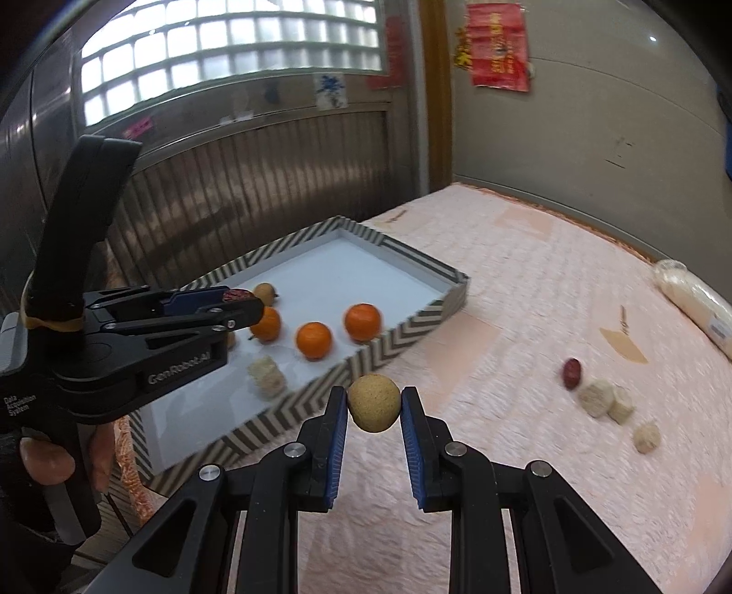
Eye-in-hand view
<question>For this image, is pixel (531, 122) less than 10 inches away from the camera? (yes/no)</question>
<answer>No.</answer>
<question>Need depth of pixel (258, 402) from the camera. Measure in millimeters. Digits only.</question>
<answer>210</answer>
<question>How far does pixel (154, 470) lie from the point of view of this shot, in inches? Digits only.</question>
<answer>5.9</answer>
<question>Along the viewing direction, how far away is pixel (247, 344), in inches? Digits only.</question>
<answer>10.2</answer>
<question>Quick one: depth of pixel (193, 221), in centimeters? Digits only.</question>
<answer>36.5</answer>
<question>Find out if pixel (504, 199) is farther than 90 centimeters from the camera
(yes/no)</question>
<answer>No.</answer>
